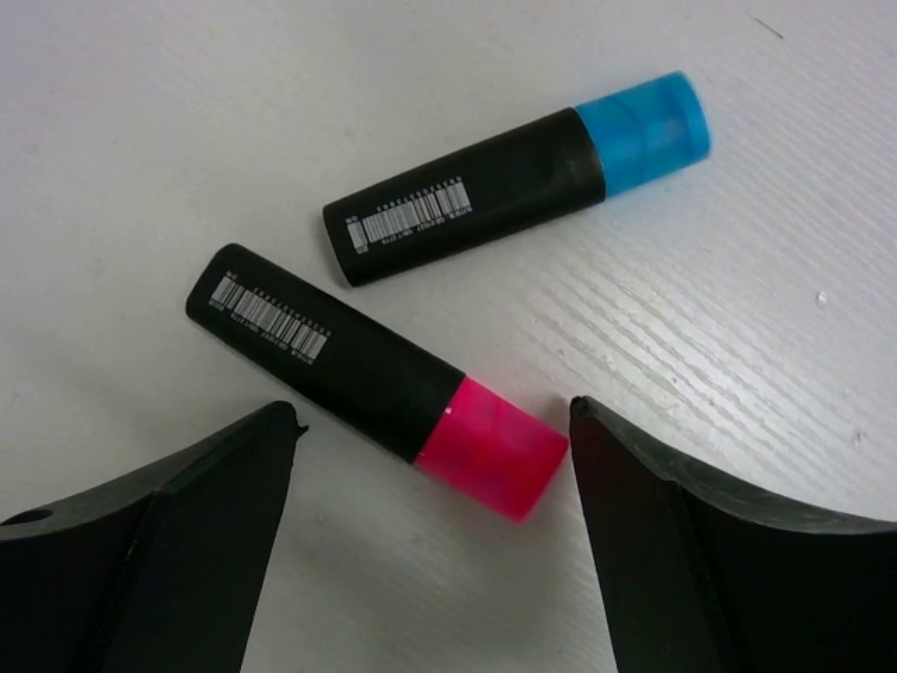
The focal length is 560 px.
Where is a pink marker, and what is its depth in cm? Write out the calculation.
Pixel: (372, 379)
Edge pixels: (202, 275), (546, 485)
Size in the image = sqrt((546 - 202)^2 + (485 - 275)^2) = 403 px
Actual size ≈ 10.4 cm
Distance = focal length * actual size / size in the image = 560 * 10.4 / 403 = 14.5 cm
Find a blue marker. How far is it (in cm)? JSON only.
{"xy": [512, 174], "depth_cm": 14.0}
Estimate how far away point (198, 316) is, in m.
0.14
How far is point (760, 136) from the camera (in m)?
0.16
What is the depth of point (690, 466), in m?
0.10
